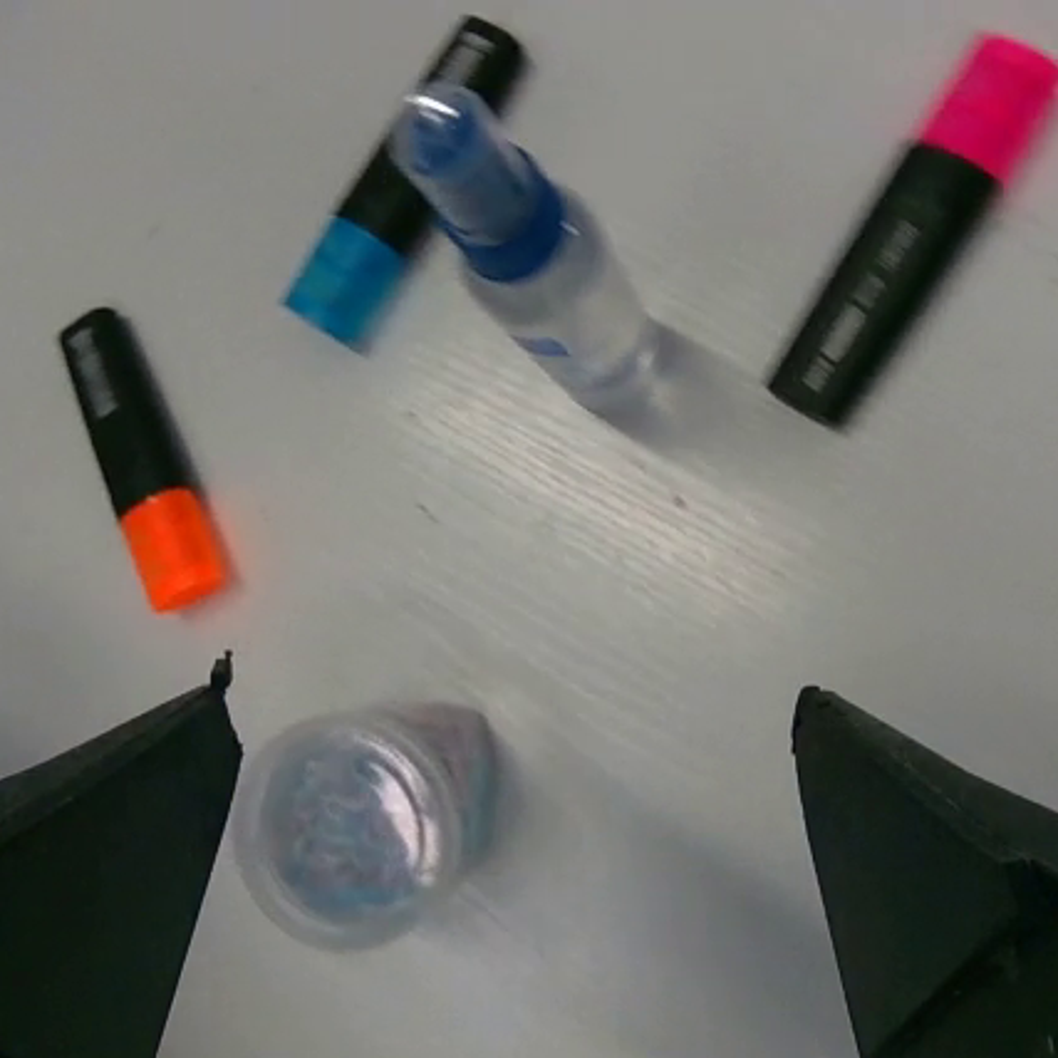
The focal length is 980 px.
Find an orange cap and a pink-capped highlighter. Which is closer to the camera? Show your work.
Orange cap: pixel (172, 538), depth: about 30.1 cm
Pink-capped highlighter: pixel (987, 117), depth: about 24.4 cm
Comparison: 24.4 < 30.1
Answer: pink-capped highlighter
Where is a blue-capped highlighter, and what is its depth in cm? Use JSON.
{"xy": [348, 278], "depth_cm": 29.2}
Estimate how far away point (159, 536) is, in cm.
30.1
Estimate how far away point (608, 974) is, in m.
0.271
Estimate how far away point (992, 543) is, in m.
0.251
